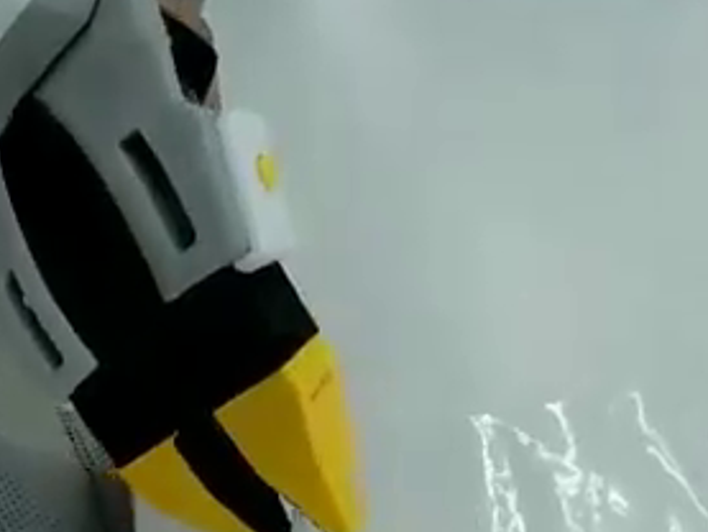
From the camera, how far is the surface at (658, 29)? -> 58.6 cm
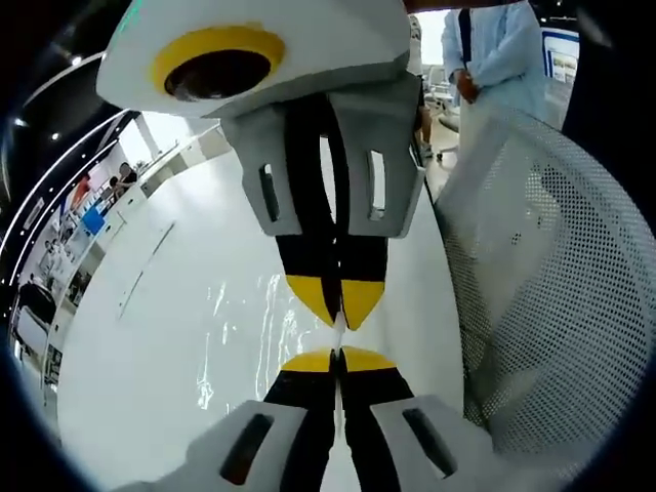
From the camera, how far is the surface at (504, 302)? -> 14.2 cm
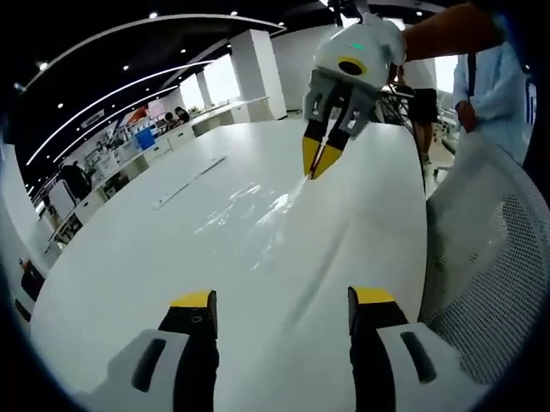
From the camera, how far is the surface at (144, 124)? -> 434.3 cm
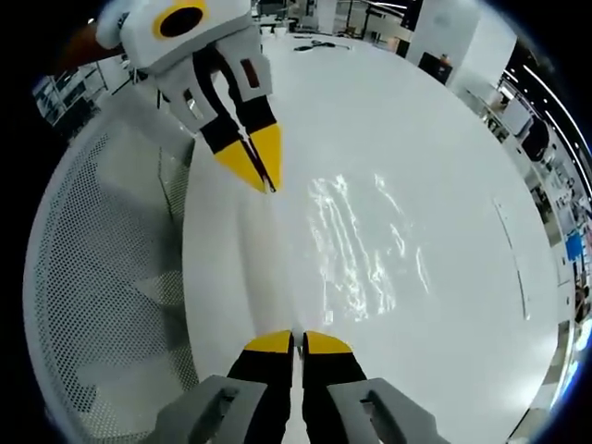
From the camera, how far is the surface at (451, 191)? -> 24.9 cm
